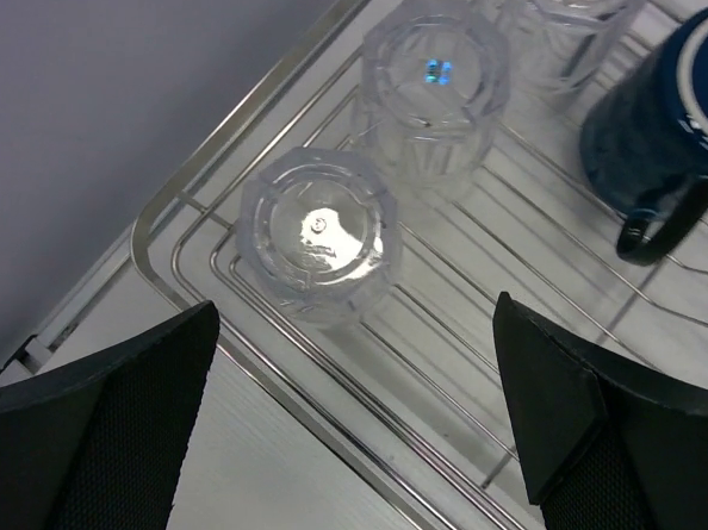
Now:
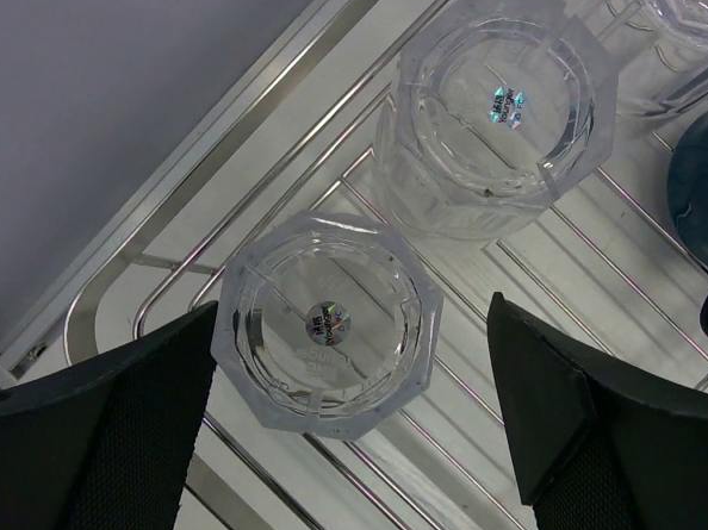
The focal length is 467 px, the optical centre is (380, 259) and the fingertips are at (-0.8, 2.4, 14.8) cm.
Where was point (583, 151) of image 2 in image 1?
[491, 99]
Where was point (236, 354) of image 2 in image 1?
[254, 254]
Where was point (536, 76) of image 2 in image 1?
[456, 52]
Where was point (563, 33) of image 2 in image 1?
[470, 23]
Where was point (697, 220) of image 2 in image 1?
[600, 172]
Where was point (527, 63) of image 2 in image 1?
[449, 44]
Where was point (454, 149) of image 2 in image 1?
[404, 99]
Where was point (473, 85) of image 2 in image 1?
[414, 59]
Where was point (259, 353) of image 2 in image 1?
[269, 252]
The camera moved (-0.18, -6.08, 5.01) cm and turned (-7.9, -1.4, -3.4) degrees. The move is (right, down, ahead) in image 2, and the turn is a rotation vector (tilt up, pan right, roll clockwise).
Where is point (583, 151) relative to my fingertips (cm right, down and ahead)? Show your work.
In image 1: (491, 99)
Lens distortion: small
Corrected for the turn = (491, 99) rotated by (7.9, 1.4, 3.4) degrees = (522, 30)
Disparity in y = 30 − 151 = -121 px
Pixels from centre = 30 − 259 = -229 px
Depth = (focal length × move down − pixels from centre × move ahead) / disparity = (467 × (-6.08) − (-229) × 5.01) / (-121) = (-2839.36 − (-1147.29)) / (-121) = -1692.07 / (-121) = 14.0 cm
Right of the camera = (x − centre x) × depth / focal length = (583 − 380) × 14.0 / 467 = 6.1 cm
Down from the camera = (y − centre y) × depth / focal length = (151 − 259) × 14.0 / 467 = -3.2 cm
Offset = (right, down, depth) − fingertips = (6.1, -3.2, 14.0) − (-0.8, 2.4, 14.8) = (6.9, -5.6, -0.8) cm
Between the fingers? no
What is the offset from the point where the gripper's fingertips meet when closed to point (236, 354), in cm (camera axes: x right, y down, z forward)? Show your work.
In image 1: (254, 254)
Lens distortion: small
Corrected for the turn = (254, 254) rotated by (7.9, 1.4, 3.4) degrees = (267, 182)
Disparity in y = 182 − 354 = -172 px
Pixels from centre = 182 − 259 = -77 px
Depth = (focal length × move down − pixels from centre × move ahead) / disparity = (467 × (-6.08) − (-77) × 5.01) / (-172) = (-2839.36 − (-385.77)) / (-172) = -2453.59 / (-172) = 14.3 cm
Right of the camera = (x − centre x) × depth / focal length = (236 − 380) × 14.3 / 467 = -4.4 cm
Down from the camera = (y − centre y) × depth / focal length = (354 − 259) × 14.3 / 467 = 2.9 cm
Offset = (right, down, depth) − fingertips = (-4.4, 2.9, 14.3) − (-0.8, 2.4, 14.8) = (-3.6, 0.5, -0.5) cm
Between the fingers? maybe
